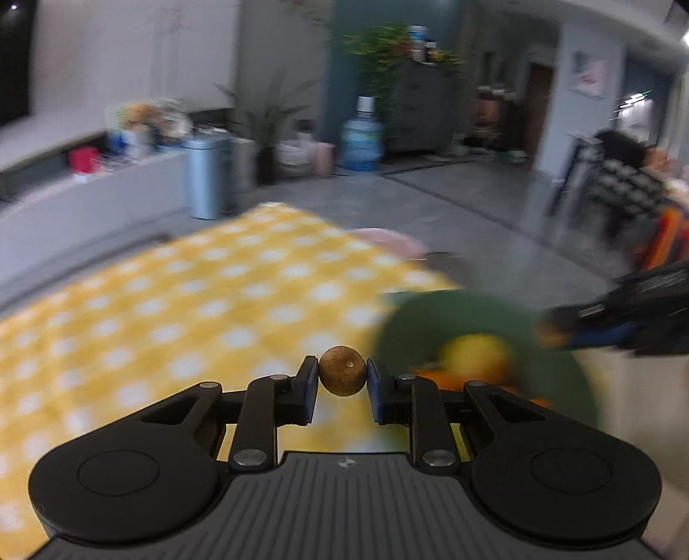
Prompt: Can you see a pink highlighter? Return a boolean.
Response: False

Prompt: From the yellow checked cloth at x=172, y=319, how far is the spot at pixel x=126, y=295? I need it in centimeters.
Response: 9.4 centimeters.

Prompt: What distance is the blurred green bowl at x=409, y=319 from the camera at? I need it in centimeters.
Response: 27.5 centimeters.

